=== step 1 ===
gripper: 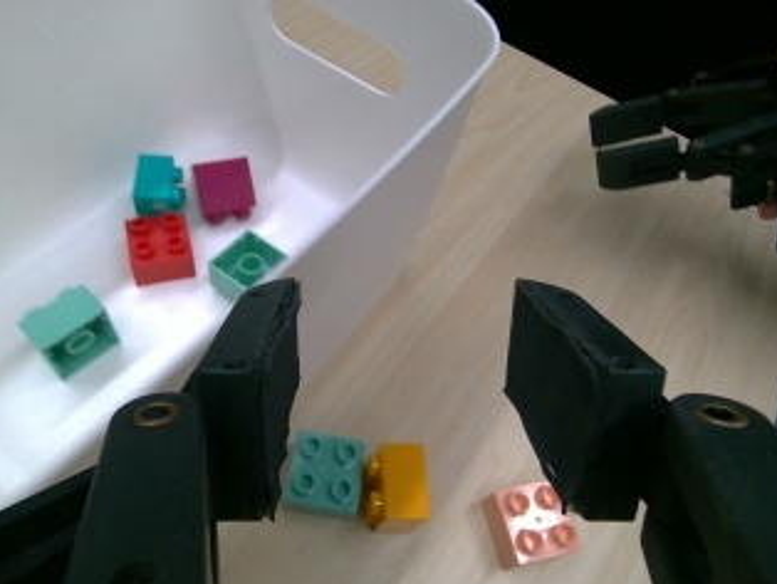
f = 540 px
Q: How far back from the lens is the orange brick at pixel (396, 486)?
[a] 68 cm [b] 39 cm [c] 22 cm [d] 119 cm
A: [c]
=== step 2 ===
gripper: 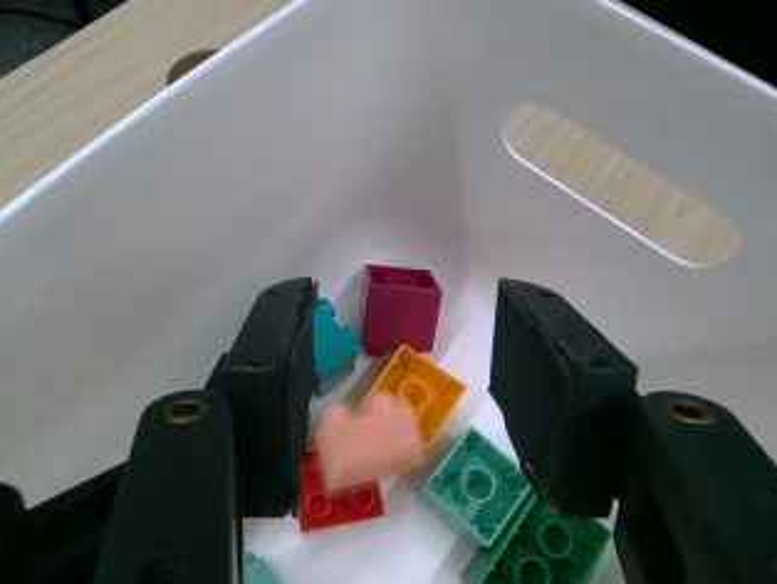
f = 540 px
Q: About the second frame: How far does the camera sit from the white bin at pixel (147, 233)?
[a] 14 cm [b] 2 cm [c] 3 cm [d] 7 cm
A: [a]
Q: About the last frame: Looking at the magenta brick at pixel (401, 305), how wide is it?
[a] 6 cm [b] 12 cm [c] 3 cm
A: [c]
